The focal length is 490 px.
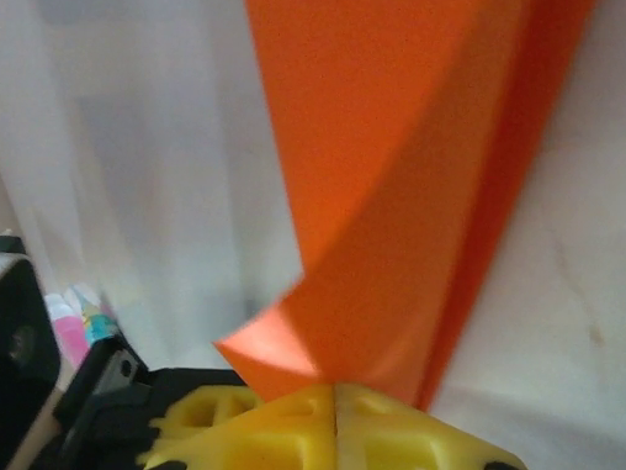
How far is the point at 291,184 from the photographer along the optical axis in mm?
134

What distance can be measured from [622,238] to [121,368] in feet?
0.534

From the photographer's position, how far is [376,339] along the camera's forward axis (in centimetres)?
10.1

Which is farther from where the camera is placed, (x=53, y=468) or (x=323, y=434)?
(x=53, y=468)

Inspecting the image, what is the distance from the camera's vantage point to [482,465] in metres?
0.062

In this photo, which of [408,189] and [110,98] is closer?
[408,189]

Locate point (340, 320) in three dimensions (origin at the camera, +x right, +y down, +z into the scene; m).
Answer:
(0.006, 0.018, 0.101)

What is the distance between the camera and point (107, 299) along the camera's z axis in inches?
14.26

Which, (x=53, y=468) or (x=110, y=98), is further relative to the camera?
(x=110, y=98)

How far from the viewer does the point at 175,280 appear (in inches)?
9.34

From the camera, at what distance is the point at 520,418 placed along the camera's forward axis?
10.0 cm

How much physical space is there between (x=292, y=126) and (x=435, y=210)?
4.9 centimetres

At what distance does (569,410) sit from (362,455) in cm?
4.9

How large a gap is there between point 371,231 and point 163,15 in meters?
0.118

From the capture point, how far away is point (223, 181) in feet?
0.554

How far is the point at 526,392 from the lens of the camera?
0.317 ft

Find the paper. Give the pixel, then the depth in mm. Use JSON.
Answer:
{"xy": [431, 149], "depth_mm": 89}

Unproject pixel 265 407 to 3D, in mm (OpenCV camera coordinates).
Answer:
(-8, 29, 80)
